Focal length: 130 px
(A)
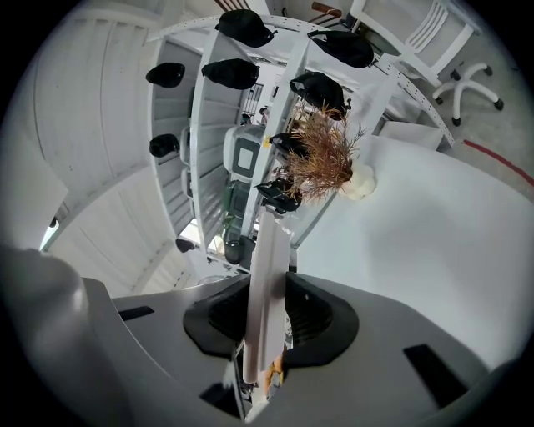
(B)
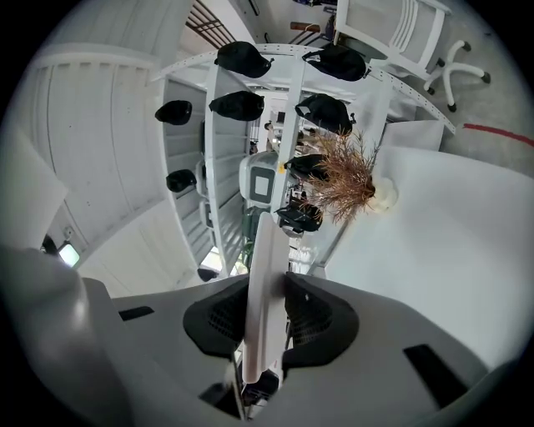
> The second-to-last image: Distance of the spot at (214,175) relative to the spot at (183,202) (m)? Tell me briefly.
0.641 meters
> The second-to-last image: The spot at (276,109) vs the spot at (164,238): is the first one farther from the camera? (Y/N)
N.
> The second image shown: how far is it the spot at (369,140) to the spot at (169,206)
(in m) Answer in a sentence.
That's roughly 2.529 meters.
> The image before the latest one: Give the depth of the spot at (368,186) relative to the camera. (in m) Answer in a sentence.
I'd say 0.280 meters.
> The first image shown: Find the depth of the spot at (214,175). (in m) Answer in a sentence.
I'd estimate 1.043 meters.
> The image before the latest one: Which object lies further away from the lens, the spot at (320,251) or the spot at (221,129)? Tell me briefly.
Probably the spot at (221,129).
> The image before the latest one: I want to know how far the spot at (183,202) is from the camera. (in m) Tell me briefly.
1.317 meters.
